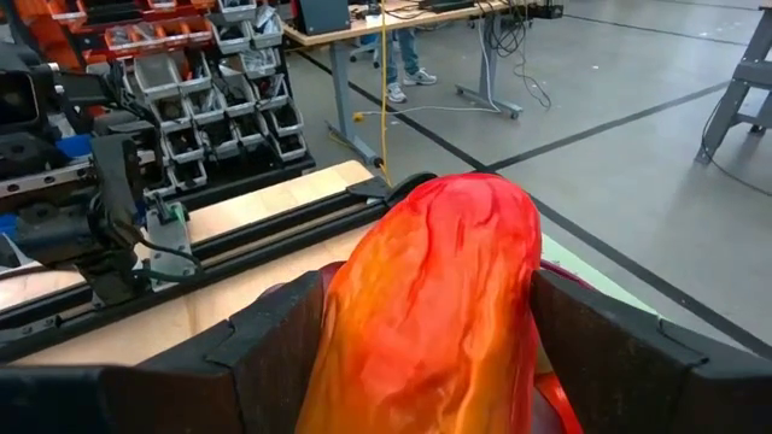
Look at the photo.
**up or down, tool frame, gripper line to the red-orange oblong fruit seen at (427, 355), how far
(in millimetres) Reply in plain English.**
Measured in the wrist cam image, the red-orange oblong fruit seen at (427, 355)'s vertical distance from the end effector's aim line is 6mm down.

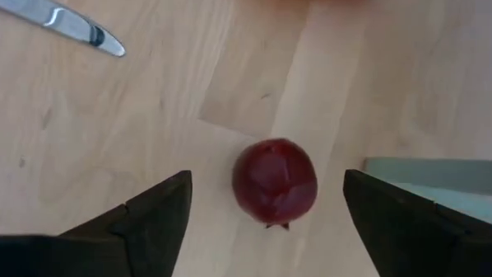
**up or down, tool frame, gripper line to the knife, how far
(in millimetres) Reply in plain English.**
Measured in the wrist cam image, the knife's vertical distance from the end effector's aim line is 73mm up.

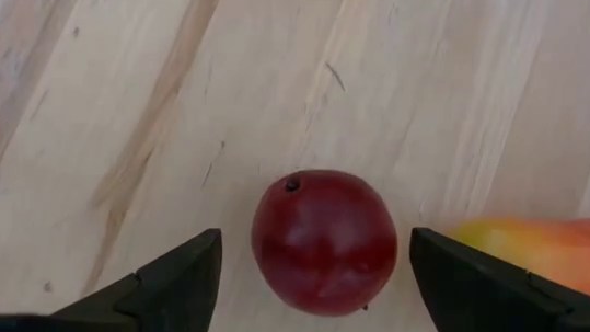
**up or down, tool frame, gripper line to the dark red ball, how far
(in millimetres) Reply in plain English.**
Measured in the wrist cam image, the dark red ball's vertical distance from the end effector's aim line is 6mm up.

